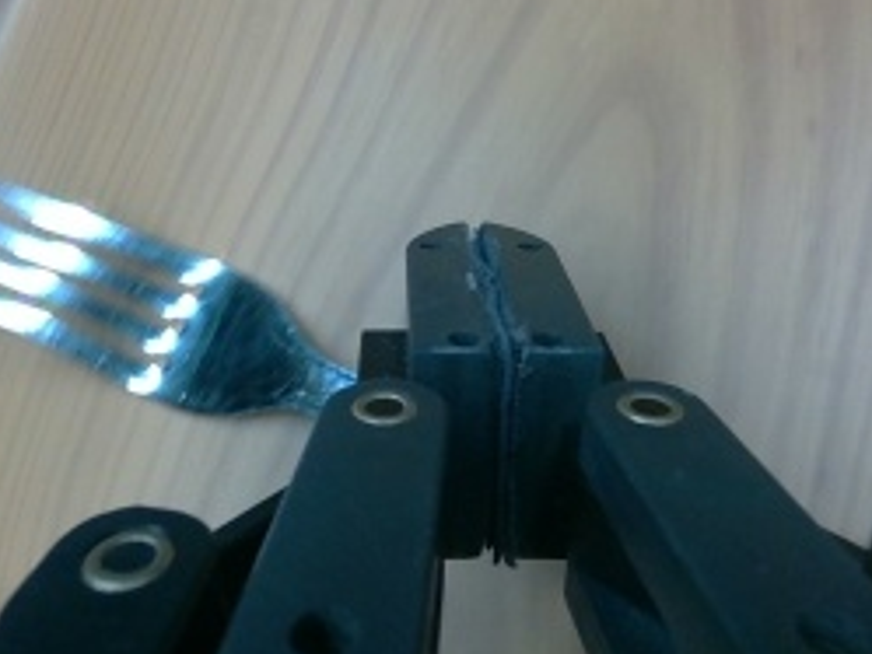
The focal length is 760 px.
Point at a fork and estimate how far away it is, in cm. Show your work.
Pixel: (120, 299)
Edges: (104, 375), (166, 245)
Span in the image = √((166 − 104)² + (375 − 245)²) = 144 px
Physical span ≈ 2.5 cm
Depth = focal length × physical span ÷ span in the image = 760 × 2.5 ÷ 144 = 13.2 cm
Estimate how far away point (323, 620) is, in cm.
5.2
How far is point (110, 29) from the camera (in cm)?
15.3
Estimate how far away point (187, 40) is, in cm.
14.6
